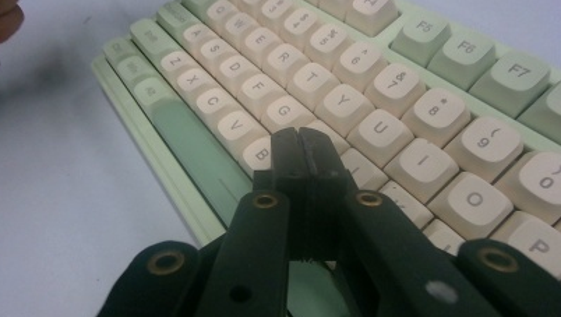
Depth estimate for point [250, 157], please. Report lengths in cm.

11.7

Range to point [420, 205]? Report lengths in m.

0.097

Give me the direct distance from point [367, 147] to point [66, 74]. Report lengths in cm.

21.8

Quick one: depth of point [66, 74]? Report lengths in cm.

21.3

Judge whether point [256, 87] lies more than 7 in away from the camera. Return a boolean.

False

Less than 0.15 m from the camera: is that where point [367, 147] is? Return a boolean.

True

